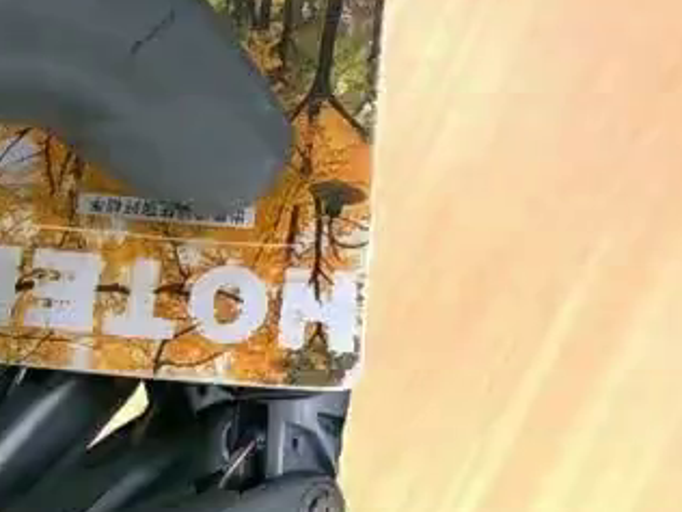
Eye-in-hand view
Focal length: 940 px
Could you estimate how far pixel (514, 3) is from the camera? Measure in mm.

340 mm

In terms of depth, which comes first from the camera: pixel (298, 11) or pixel (581, 22)?

pixel (298, 11)

How far off is pixel (480, 124) from pixel (514, 3)? Measure in mm.

43 mm

what is distance of pixel (33, 173) to the camera
Measure in mm.

121 mm

